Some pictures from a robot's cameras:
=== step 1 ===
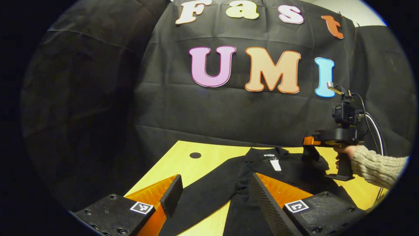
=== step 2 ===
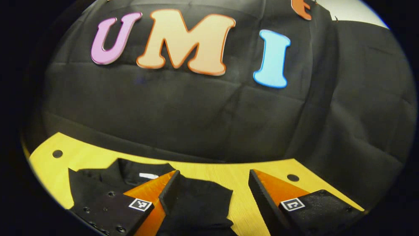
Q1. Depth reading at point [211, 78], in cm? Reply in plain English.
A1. 43.5 cm or so.

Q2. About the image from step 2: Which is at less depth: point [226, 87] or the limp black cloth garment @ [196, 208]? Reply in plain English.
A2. The limp black cloth garment @ [196, 208] is in front.

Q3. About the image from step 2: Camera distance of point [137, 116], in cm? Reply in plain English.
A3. I'd say 44.3 cm.

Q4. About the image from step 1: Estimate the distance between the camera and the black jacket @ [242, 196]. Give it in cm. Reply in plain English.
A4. Estimated at 30.6 cm.

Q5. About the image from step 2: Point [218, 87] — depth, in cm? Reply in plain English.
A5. Estimated at 44.4 cm.

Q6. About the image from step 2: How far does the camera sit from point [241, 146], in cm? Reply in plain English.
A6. It's 49.4 cm away.

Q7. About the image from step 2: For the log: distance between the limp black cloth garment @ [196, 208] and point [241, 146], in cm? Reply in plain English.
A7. About 31.9 cm, straight-line.

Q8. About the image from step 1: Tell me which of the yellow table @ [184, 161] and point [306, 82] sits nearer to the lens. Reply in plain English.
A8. The yellow table @ [184, 161] is nearer the lens.

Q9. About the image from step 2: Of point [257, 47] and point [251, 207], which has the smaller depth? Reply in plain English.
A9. Point [251, 207] is nearer.

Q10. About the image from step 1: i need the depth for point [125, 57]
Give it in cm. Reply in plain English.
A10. Point [125, 57] sits about 57.3 cm away.

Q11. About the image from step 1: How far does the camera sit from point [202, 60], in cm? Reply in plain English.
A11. Its depth is about 75.1 cm.

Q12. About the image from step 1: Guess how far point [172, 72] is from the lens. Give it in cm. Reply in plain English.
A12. I'd say 81.8 cm.

